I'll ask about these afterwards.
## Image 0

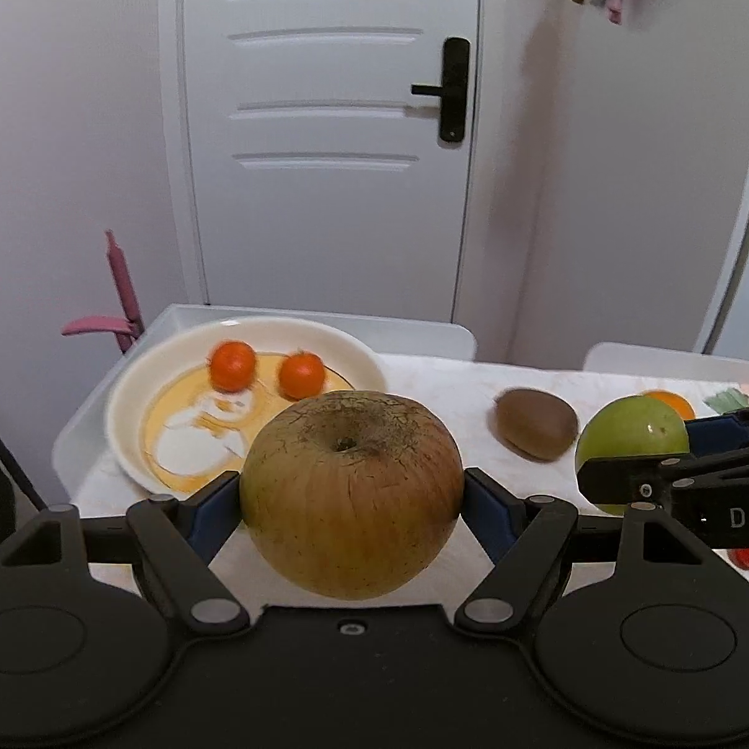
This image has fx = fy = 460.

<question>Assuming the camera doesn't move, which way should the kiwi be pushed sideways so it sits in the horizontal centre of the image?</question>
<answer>left</answer>
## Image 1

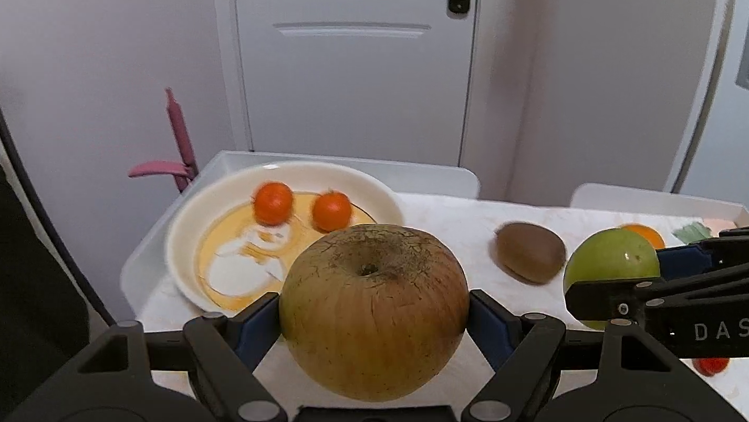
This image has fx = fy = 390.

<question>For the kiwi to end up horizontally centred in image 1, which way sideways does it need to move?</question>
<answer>left</answer>
